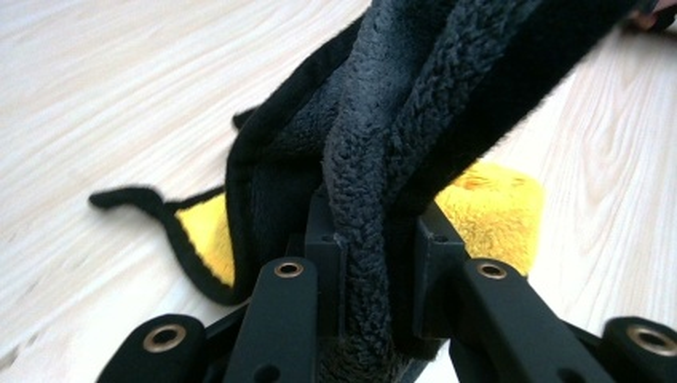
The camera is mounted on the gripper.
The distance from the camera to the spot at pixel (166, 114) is 23.7 cm.
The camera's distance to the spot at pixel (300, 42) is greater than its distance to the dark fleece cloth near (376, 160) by 22.4 cm.
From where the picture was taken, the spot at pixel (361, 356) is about 8.4 cm away.
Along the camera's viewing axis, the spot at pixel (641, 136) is 26.0 cm out.
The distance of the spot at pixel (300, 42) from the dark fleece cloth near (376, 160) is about 25.9 cm.
